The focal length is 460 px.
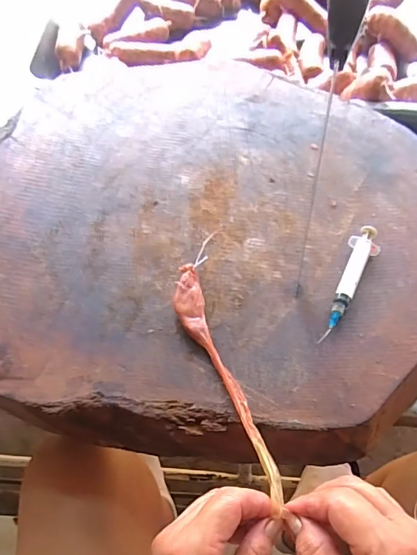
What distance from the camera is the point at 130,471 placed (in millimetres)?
467

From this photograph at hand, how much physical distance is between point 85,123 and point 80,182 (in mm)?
70

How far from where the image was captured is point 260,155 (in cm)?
46.9

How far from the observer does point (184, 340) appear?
36.0cm

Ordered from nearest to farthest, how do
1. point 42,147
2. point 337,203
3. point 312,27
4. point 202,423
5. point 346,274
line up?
point 202,423 < point 346,274 < point 337,203 < point 42,147 < point 312,27

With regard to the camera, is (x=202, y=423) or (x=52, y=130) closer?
(x=202, y=423)

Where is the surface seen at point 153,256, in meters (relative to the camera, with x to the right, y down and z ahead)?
(-0.045, -0.012, 0.404)

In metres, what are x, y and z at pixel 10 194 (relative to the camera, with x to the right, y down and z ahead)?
(-0.171, -0.065, 0.444)

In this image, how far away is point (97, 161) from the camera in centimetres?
46.5

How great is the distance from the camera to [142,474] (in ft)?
1.575

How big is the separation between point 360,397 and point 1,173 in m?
0.366

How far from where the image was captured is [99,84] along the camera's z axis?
20.49 inches

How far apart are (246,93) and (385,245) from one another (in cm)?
21.8

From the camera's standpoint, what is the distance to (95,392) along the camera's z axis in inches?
13.35

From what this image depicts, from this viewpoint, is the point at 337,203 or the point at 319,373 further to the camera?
the point at 337,203

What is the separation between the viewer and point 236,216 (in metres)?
0.425

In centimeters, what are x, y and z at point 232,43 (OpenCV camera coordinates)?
(3.4, -28.2, 67.9)

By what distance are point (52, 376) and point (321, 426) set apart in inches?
8.00

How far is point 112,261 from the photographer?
15.90 inches

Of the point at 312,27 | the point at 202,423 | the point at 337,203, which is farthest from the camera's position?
the point at 312,27

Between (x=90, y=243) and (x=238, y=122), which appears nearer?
(x=90, y=243)

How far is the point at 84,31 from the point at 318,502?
67.0 cm

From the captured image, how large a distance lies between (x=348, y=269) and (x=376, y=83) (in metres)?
0.279
